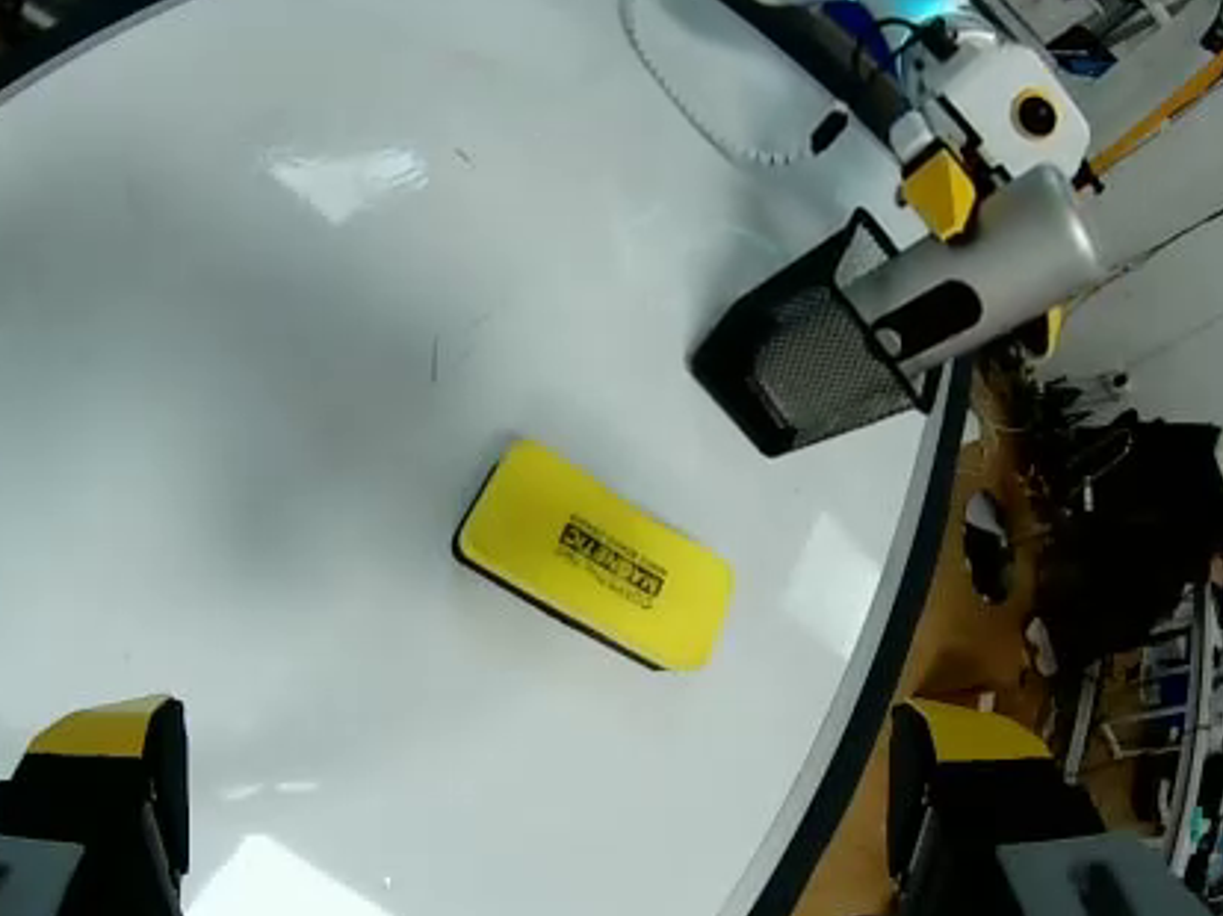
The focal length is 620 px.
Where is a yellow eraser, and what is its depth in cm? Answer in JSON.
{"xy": [545, 530], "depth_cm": 22.2}
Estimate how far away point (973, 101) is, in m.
0.219
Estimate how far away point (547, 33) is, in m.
0.377
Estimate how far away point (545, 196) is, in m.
0.316
